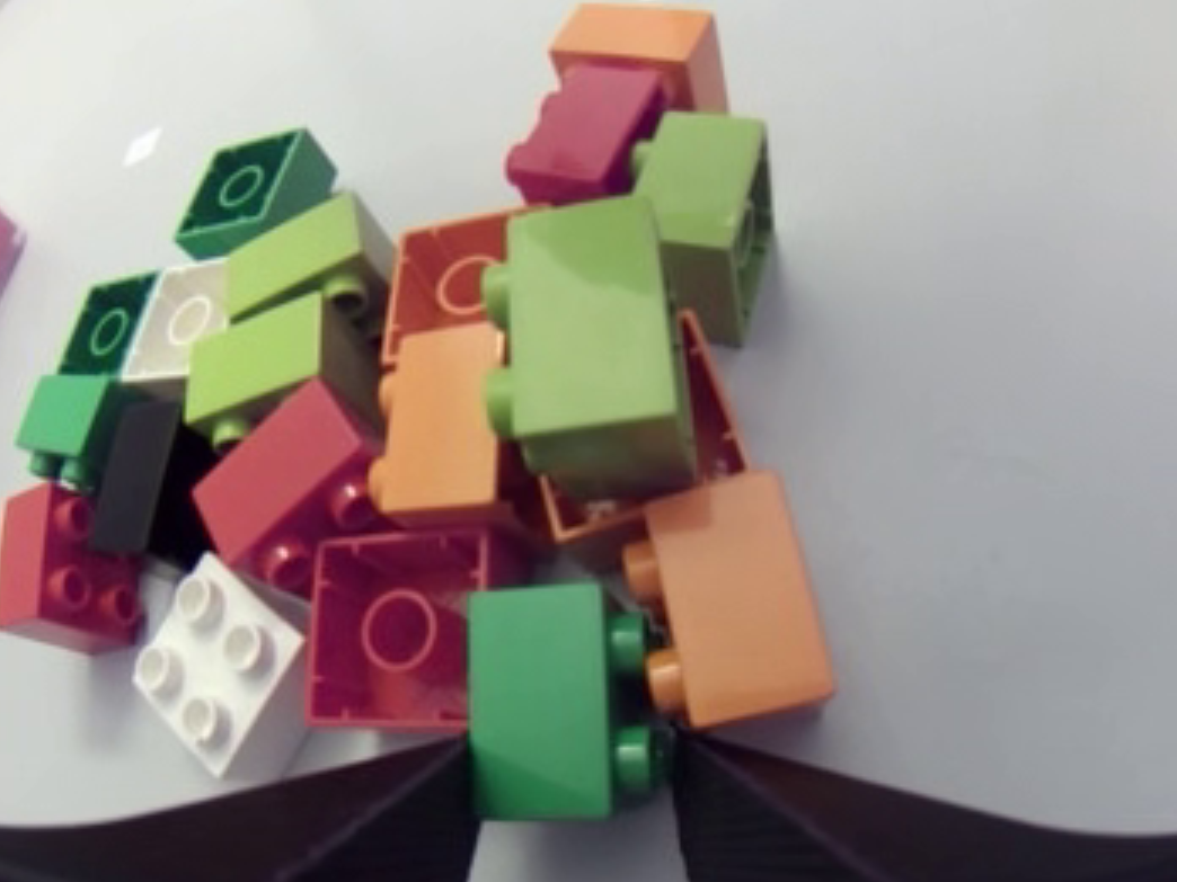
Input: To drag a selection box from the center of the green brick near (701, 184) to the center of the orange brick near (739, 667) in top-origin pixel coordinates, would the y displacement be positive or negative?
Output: positive
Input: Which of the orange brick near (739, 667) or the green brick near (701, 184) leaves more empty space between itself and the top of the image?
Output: the orange brick
